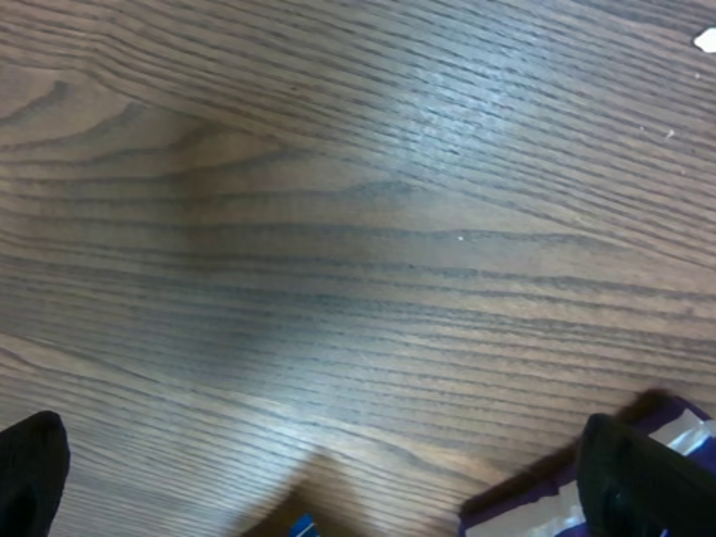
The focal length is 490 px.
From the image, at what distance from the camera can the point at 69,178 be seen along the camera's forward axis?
0.196m

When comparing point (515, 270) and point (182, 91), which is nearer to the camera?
point (182, 91)

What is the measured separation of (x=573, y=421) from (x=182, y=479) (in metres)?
0.200

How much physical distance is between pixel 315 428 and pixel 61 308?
13.4 centimetres

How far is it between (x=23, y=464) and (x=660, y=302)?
0.243 meters

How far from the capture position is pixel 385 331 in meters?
0.225

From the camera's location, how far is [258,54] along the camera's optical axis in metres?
0.186

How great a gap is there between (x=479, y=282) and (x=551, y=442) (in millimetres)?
95

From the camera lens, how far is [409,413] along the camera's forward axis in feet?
0.785

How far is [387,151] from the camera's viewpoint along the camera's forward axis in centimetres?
20.0

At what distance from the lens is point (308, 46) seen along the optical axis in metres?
0.186

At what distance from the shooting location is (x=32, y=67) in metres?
0.182

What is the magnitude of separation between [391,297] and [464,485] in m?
0.112

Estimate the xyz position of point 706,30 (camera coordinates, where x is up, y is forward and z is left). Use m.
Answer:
(0.090, 0.193, -0.130)

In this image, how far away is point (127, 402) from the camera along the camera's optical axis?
0.230 meters

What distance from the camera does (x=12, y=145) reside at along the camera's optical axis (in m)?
0.191

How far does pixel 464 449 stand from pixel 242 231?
154mm

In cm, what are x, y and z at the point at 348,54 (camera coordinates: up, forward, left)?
(8.3, 18.8, 0.4)

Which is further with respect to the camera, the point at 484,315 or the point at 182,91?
the point at 484,315

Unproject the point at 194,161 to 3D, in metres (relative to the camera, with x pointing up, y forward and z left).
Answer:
(0.045, 0.197, 0.068)

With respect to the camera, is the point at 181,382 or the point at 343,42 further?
the point at 181,382
